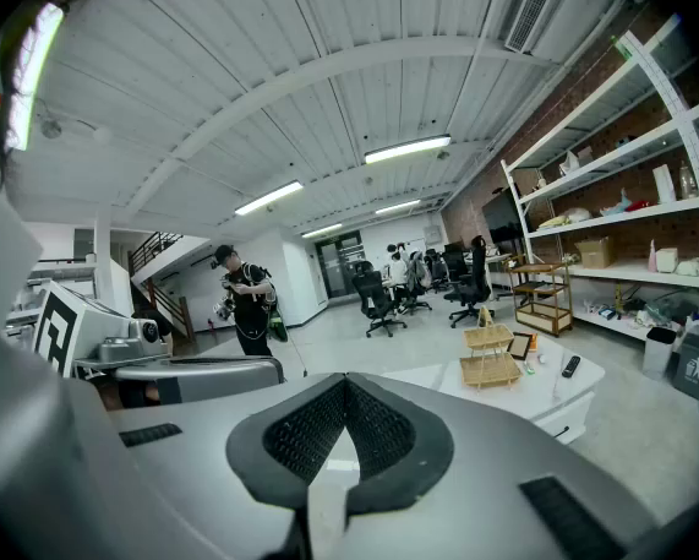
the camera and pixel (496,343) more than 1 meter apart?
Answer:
Nope.
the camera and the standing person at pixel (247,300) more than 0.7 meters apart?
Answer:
Yep.
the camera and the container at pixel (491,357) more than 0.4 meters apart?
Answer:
Yep.
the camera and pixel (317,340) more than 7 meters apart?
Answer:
Nope.
